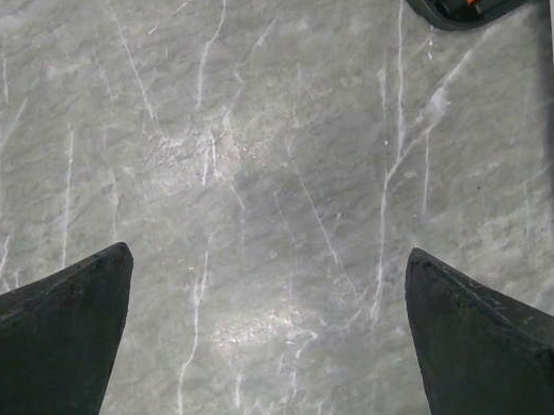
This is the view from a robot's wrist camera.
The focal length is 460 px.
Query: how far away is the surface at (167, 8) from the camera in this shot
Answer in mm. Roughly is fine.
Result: ~322 mm
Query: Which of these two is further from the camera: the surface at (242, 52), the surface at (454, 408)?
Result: The surface at (242, 52)
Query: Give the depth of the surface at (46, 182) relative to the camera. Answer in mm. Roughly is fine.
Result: ~341 mm
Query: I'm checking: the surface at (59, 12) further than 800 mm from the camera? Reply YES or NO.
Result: NO
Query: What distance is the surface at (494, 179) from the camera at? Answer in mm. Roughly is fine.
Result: ~330 mm
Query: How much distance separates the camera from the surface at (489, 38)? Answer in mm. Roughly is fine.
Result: ~317 mm
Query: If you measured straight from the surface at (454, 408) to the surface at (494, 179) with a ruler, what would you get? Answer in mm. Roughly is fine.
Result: ~262 mm
